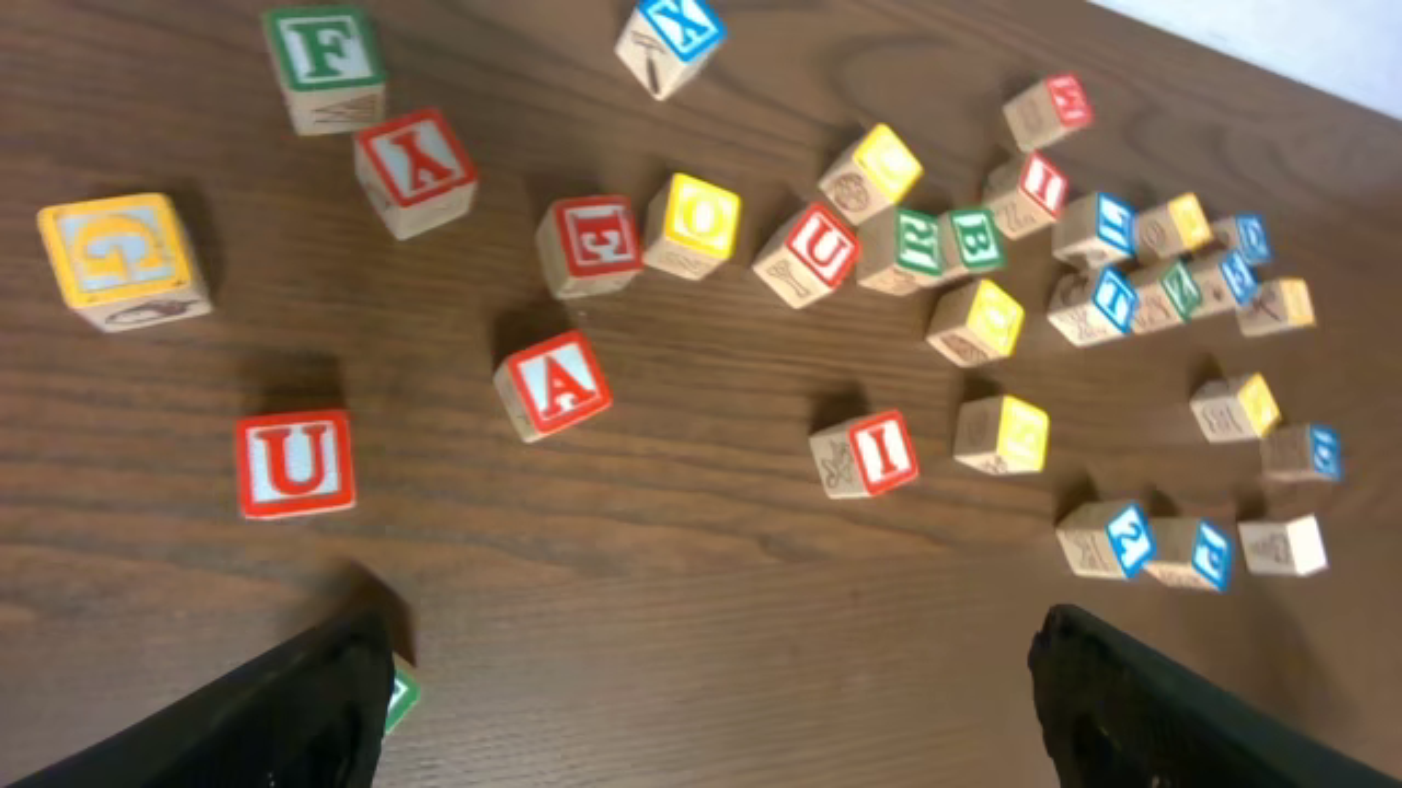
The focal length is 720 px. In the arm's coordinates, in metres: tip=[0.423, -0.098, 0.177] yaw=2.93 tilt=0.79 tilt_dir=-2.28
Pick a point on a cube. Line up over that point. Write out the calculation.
Cube: pixel (294, 445)
Where the gripper would land: (483, 582)
Offset right in the image ≈ -0.063 m
Offset up in the image ≈ 0.041 m
Image right, in the arm's axes = (cos(yaw), sin(yaw)) = (cos(2.93), sin(2.93)) = (-0.978, 0.210)
Image up, in the arm's axes = (-sin(yaw), cos(yaw)) = (-0.210, -0.978)
Move = offset right · image right + offset up · image up = -0.063 · (-0.978, 0.210) + 0.041 · (-0.210, -0.978) = (0.053, -0.053) m
Target = tip + move = (0.423, -0.098) + (0.053, -0.053) = (0.476, -0.151) m
Distance to move = √(0.053² + (-0.053)²) = 0.075 m
Lined up to begin with (within 0.02 m)? 0.075 ≥ 0.02, so no
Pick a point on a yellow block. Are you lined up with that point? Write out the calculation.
Yellow block: pixel (704, 206)
Where the gripper would land: (483, 582)
Offset right in the image ≈ 0.068 m
Offset up in the image ≈ 0.146 m
Image right, in the arm's axes = (cos(yaw), sin(yaw)) = (cos(2.93), sin(2.93)) = (-0.978, 0.210)
Image up, in the arm's axes = (-sin(yaw), cos(yaw)) = (-0.210, -0.978)
Move = offset right · image right + offset up · image up = 0.068 · (-0.978, 0.210) + 0.146 · (-0.210, -0.978) = (-0.097, -0.129) m
Target = tip + move = (0.423, -0.098) + (-0.097, -0.129) = (0.326, -0.227) m
Distance to move = √((-0.097)² + (-0.129)²) = 0.161 m
Lined up (within 0.02 m)? 0.161 ≥ 0.02, so no
